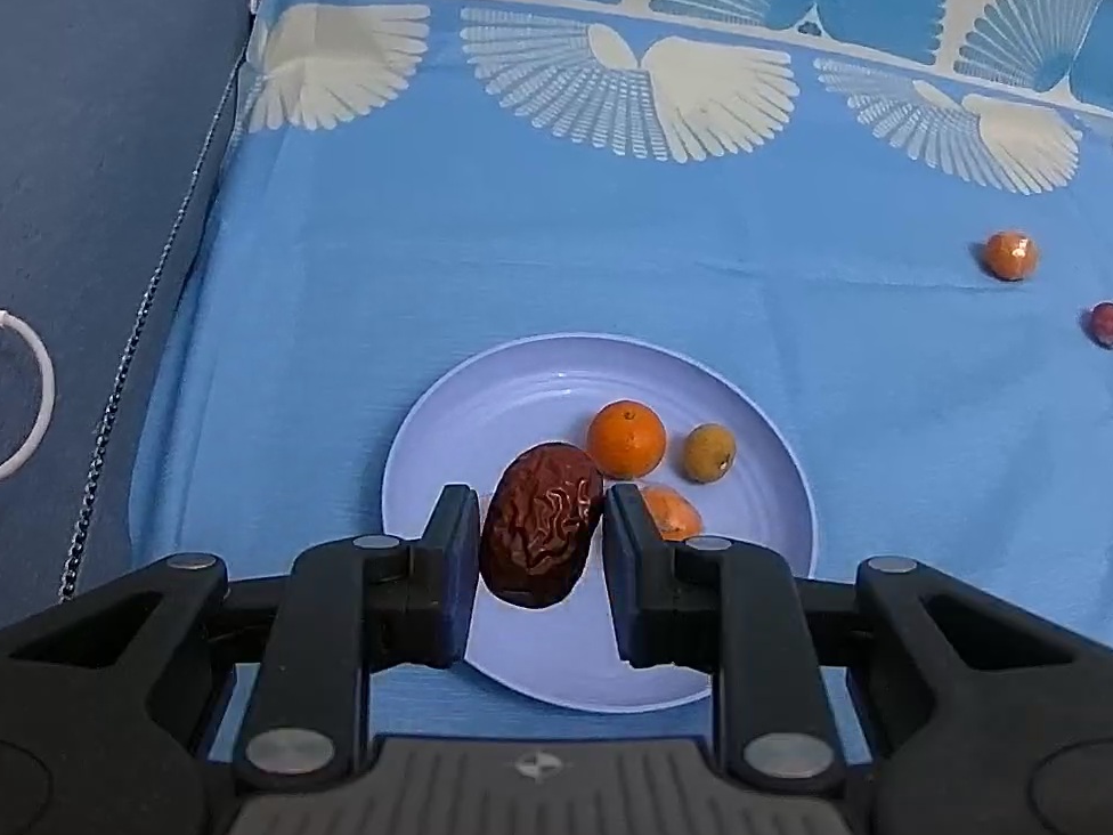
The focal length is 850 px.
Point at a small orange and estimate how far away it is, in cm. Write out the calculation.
Position in the image: (624, 445)
Opposite edges: (603, 408), (649, 471)
Size in the image = sqrt((649 - 603)^2 + (471 - 408)^2) = 78 px
Actual size: about 3.7 cm
Depth = focal length * actual size / size in the image = 850 * 3.7 / 78 = 40.3 cm
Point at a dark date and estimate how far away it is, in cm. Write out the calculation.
Position in the image: (547, 502)
Opposite edges: (488, 509), (591, 538)
Size in the image = sqrt((591 - 488)^2 + (538 - 509)^2) = 107 px
Actual size: about 1.8 cm
Depth = focal length * actual size / size in the image = 850 * 1.8 / 107 = 14.3 cm
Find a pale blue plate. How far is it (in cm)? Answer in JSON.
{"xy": [522, 394], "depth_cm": 43.0}
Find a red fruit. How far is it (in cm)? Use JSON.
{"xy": [1105, 322], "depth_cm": 51.3}
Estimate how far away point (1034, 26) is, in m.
0.697
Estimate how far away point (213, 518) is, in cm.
36.0
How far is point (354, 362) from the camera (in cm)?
44.2
